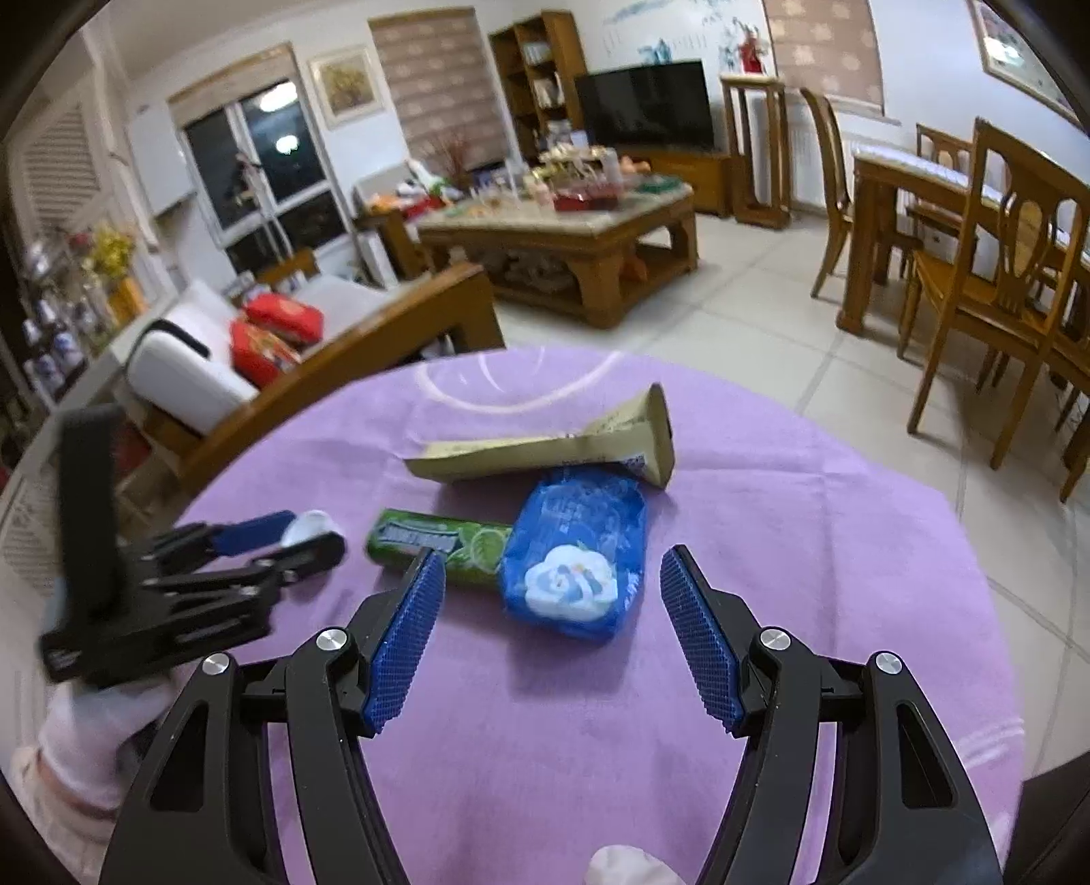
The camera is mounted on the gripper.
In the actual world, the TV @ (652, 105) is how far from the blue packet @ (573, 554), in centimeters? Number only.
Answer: 339.4
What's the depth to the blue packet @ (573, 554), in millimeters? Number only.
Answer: 156
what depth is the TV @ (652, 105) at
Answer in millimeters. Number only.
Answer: 2215
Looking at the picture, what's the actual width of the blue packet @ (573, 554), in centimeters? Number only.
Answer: 5.4
